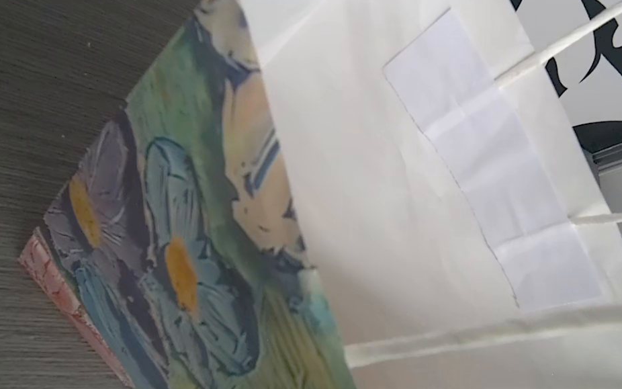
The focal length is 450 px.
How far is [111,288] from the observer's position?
7.27 inches

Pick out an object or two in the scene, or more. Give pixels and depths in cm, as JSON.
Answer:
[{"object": "flimsy paper bag", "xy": [416, 133], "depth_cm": 20.3}]

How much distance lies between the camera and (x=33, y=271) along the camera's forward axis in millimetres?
286

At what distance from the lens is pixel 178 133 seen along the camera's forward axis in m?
0.107

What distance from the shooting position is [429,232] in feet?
0.723

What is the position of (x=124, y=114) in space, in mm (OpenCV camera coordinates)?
(-46, -18, 126)

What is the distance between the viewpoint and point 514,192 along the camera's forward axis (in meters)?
0.189

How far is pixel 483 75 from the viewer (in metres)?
0.178

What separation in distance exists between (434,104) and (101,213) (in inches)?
5.23

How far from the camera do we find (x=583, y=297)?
0.607ft

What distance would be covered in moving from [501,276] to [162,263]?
0.153m

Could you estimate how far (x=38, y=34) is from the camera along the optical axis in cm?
34.4

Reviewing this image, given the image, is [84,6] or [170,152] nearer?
[170,152]

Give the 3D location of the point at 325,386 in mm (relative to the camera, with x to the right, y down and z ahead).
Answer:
(3, 36, 86)

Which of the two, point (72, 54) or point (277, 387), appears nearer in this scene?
point (277, 387)

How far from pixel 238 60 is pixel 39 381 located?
27.6 cm

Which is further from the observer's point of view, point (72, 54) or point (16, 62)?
point (72, 54)

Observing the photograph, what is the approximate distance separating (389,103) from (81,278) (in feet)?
0.511
